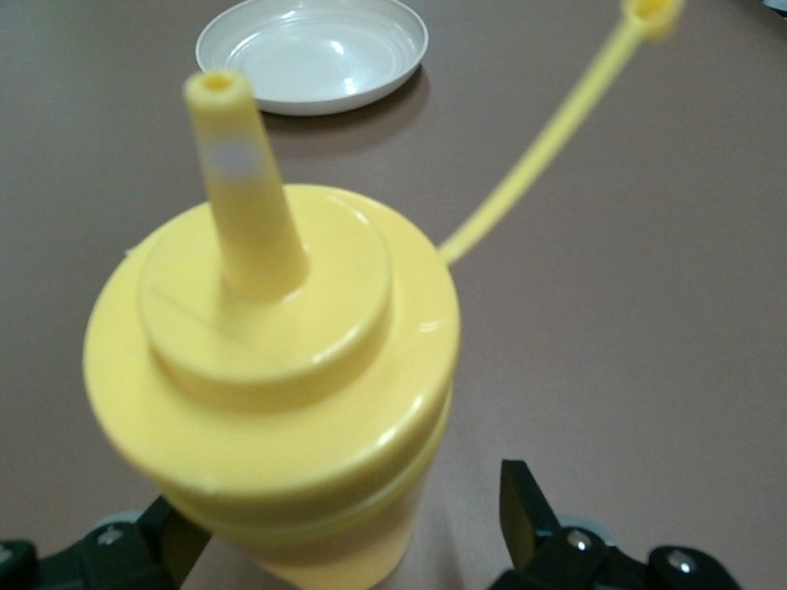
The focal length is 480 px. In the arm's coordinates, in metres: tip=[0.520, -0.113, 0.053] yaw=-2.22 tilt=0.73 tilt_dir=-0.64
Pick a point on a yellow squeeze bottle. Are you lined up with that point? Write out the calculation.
Yellow squeeze bottle: at (272, 343)
Where the gripper would land if lowered vertically: (365, 470)
Offset right in the image ~ -0.008 m
Offset up in the image ~ -0.006 m (as if seen from straight overhead; perspective puts the point's pixel above the landing spot)
Image right, in the arm's axes = (cos(yaw), sin(yaw)) = (cos(-2.22), sin(-2.22)) = (-0.605, -0.797)
Image up, in the arm's axes = (-sin(yaw), cos(yaw)) = (0.797, -0.605)
Move = offset right * image right + offset up * image up = -0.008 * (-0.605, -0.797) + (-0.006) * (0.797, -0.605) = (0.000, 0.010) m
Target = tip + move = (0.520, -0.113) + (0.000, 0.010) = (0.520, -0.103) m
Distance to move = sqrt(0.000**2 + 0.010**2) = 0.010 m
Lined up (within 0.02 m)? 0.010 < 0.02, so yes
